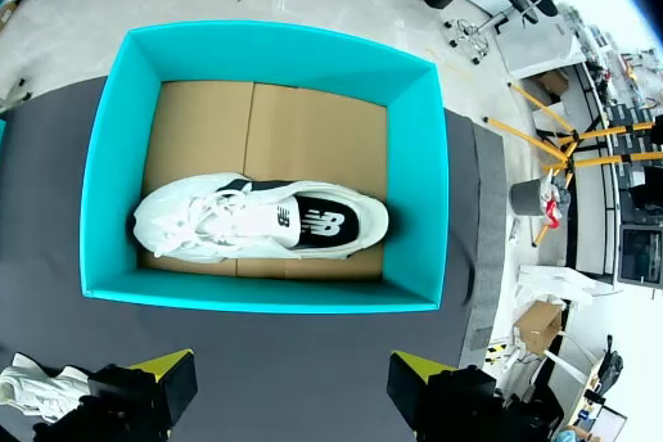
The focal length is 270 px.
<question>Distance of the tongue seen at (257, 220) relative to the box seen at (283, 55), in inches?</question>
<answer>approx. 8.3 inches</answer>
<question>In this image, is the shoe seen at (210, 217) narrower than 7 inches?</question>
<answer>yes</answer>
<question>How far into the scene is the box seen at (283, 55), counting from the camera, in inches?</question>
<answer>approx. 10.4 inches</answer>
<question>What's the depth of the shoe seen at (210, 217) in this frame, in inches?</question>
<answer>approx. 10.5 inches</answer>
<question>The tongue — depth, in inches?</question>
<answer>approx. 10.4 inches</answer>
